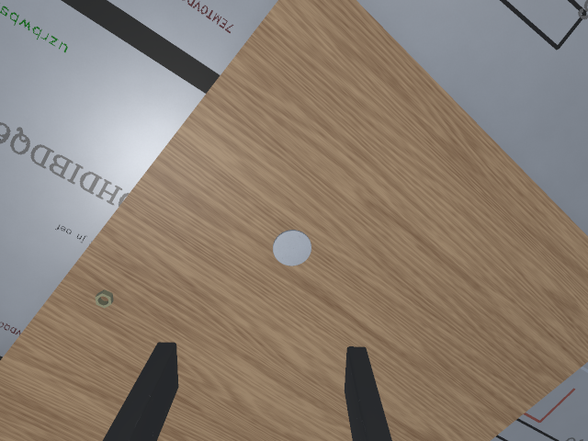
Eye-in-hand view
Is it point [487, 429] or the nut at [103, 302] that's farther from the camera?
Point [487, 429].
The nut at [103, 302] from the coin at [291, 247], distance (centimeters)?
~12.9 cm.
What's the depth of point [469, 142] in this frame (centimeters)?
~28.0 cm.
Need depth of the coin at [291, 247] from the camera. Measure in centimeters.
~29.5 cm.
Of point [17, 415] and point [261, 29], which sits deeper in the scene?
Point [17, 415].
